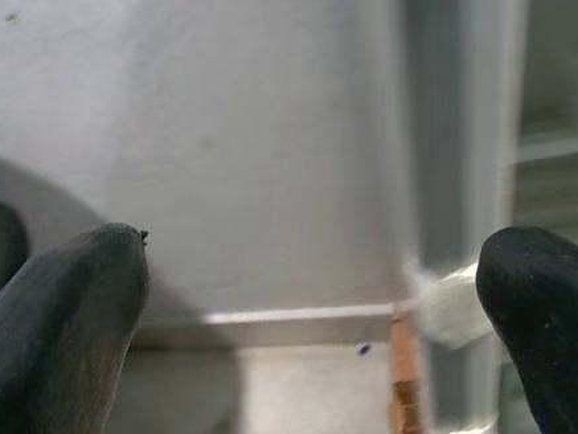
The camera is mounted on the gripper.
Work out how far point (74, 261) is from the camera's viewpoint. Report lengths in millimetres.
74
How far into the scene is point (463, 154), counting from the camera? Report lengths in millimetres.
169
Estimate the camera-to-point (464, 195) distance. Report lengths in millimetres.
180
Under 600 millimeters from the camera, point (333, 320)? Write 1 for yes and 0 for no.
0
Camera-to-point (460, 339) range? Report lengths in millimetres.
225
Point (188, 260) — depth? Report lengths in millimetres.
866
